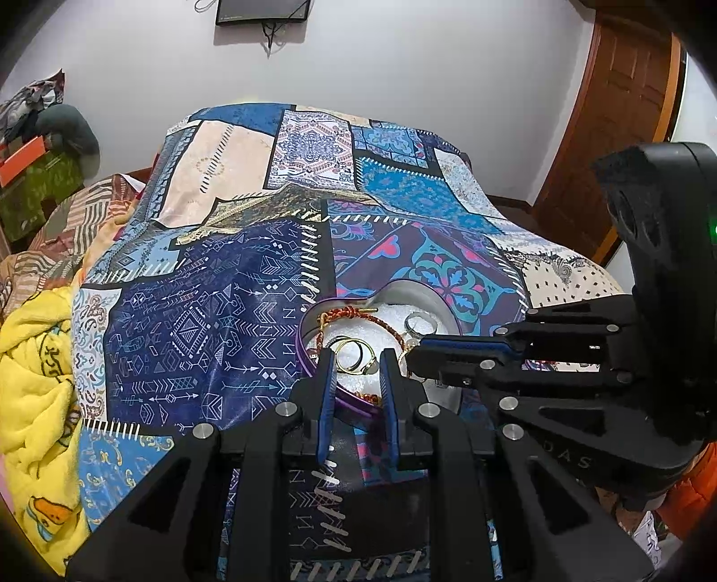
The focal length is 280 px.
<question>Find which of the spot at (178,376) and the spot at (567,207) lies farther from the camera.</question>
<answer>The spot at (567,207).</answer>
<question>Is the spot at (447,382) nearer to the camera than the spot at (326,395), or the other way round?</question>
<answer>The spot at (326,395).</answer>
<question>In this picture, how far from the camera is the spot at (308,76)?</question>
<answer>Around 38.8 inches.</answer>
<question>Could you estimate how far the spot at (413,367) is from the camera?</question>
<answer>Around 5.5 inches.</answer>
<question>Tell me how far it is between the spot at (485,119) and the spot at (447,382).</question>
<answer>Around 70.5 inches.</answer>
